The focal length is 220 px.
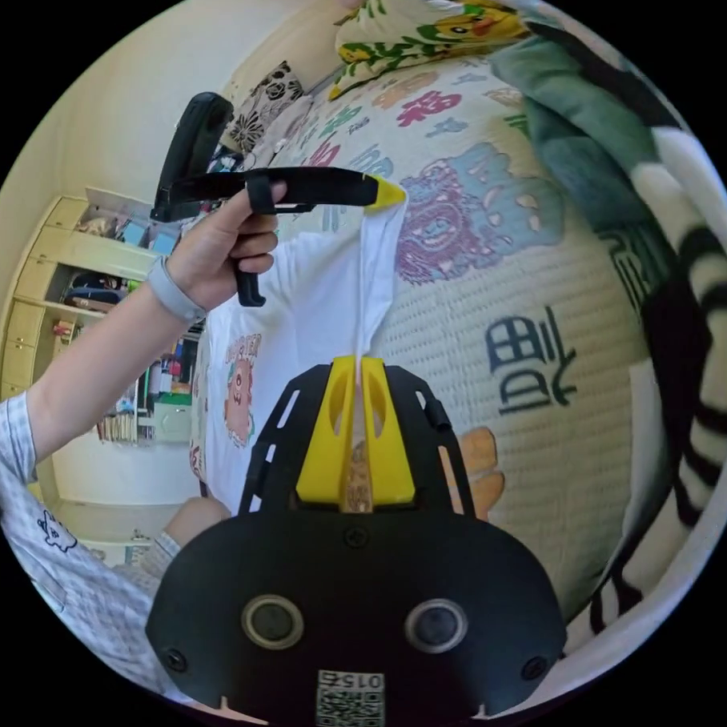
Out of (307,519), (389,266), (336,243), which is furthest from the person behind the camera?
(336,243)

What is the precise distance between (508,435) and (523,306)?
0.299 ft

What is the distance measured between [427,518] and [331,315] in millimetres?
244

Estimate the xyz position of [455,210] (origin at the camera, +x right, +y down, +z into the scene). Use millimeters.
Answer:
(88, -147, 177)

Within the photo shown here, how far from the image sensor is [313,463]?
2.63 inches

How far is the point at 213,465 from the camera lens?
1.783ft

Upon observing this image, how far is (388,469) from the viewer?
0.07m

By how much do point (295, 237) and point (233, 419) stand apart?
0.40 m

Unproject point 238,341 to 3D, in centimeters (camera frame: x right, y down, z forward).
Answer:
(-29.0, -5.2, 47.8)

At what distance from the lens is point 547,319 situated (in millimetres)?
124

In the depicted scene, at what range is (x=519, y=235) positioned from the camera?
0.14 meters

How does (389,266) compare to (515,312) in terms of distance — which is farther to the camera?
(389,266)

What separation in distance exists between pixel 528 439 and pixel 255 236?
0.27 m

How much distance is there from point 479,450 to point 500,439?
17 mm

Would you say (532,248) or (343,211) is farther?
(343,211)

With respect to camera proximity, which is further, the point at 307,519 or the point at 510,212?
the point at 510,212

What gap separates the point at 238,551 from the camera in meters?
0.04

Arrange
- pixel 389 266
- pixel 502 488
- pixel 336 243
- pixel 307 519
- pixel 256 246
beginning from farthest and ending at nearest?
1. pixel 336 243
2. pixel 389 266
3. pixel 256 246
4. pixel 502 488
5. pixel 307 519

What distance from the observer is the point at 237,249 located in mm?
167

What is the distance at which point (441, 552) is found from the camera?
0.131 feet

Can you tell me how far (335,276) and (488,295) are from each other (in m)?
0.19

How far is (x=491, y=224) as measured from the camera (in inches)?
6.07

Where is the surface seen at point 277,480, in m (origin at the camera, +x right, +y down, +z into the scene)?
(-0.026, 0.036, 0.061)
